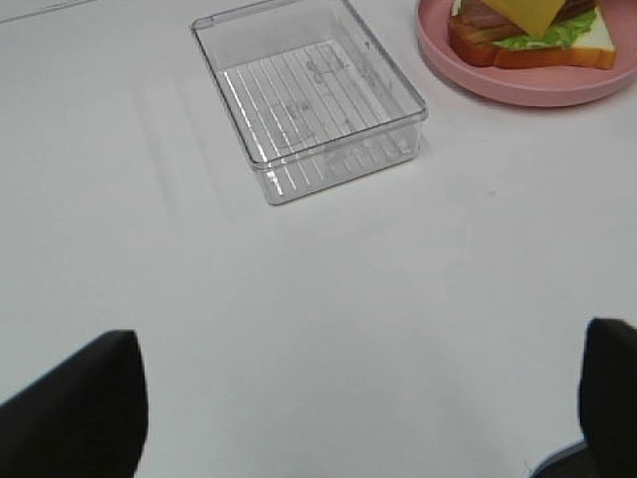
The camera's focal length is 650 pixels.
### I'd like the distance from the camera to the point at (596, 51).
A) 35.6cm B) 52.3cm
B

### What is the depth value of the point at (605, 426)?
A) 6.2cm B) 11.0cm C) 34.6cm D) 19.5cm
B

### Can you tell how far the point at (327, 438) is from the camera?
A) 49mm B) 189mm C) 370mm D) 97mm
C

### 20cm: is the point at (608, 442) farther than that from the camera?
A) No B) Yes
A

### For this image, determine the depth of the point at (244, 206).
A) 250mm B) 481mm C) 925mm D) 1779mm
B

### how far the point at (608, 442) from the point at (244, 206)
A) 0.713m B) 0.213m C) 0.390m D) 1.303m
C

